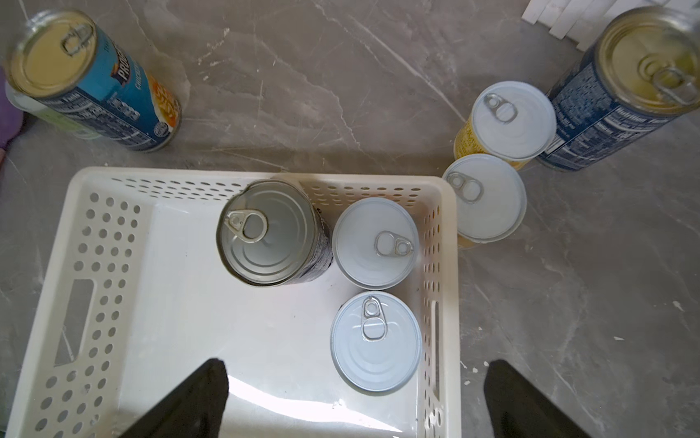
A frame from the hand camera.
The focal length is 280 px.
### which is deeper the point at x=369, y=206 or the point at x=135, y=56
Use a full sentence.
Between the point at x=369, y=206 and the point at x=135, y=56, the object deeper in the scene is the point at x=135, y=56.

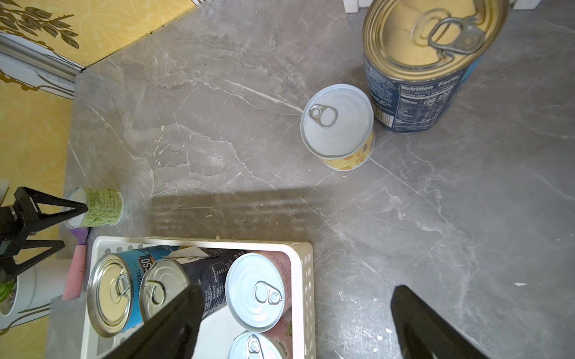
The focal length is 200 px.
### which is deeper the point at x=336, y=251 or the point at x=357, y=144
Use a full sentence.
Between the point at x=336, y=251 and the point at x=357, y=144, the object deeper in the scene is the point at x=336, y=251.

